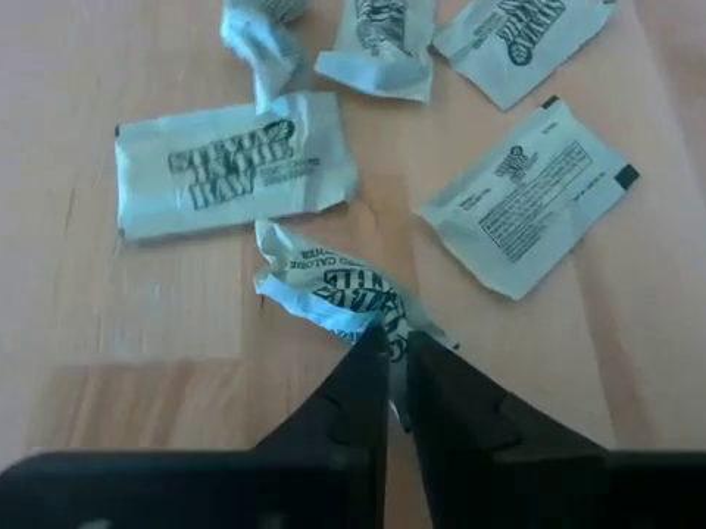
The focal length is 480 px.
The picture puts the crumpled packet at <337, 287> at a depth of 11.0 cm.
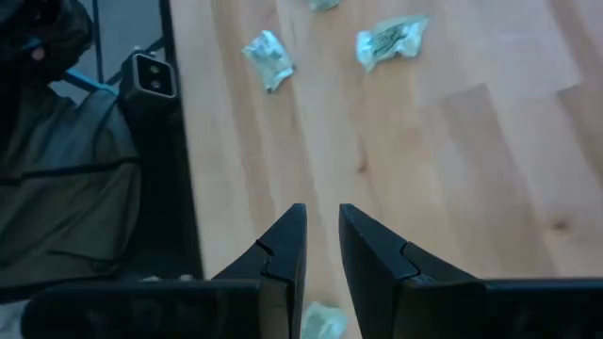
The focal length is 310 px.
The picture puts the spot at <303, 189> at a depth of 25.3 cm.
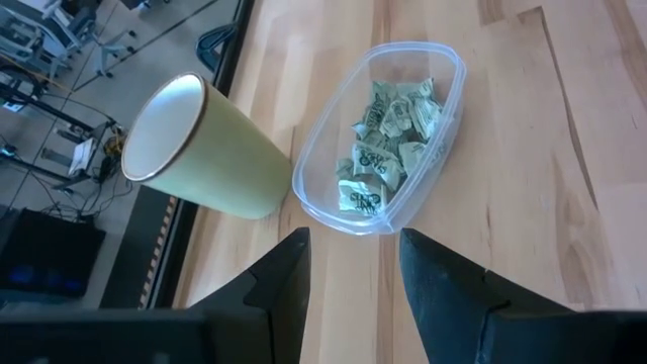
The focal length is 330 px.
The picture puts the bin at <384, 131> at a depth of 24.5 cm.
